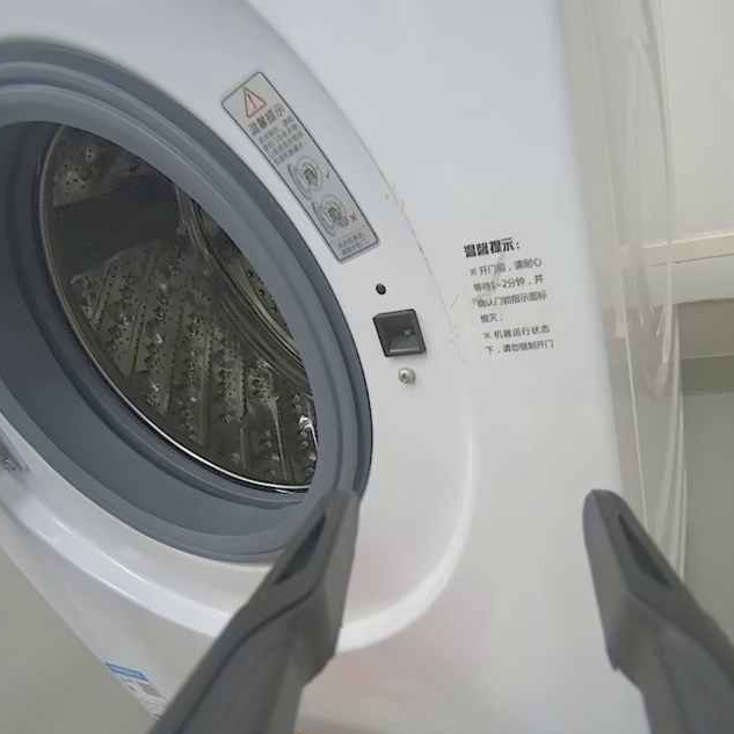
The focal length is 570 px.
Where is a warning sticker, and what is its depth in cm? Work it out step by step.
Location: (270, 123)
Endpoints: (240, 85), (363, 249)
Size in the image = √((363 - 240)² + (249 - 85)²) = 205 px
Physical size ≈ 8.1 cm
Depth = focal length · physical size / size in the image = 570 · 8.1 / 205 = 22.5 cm
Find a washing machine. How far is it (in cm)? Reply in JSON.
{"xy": [188, 256], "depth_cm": 65.4}
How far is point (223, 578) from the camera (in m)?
0.449
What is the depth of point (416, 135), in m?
0.198
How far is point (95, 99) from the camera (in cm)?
24.9
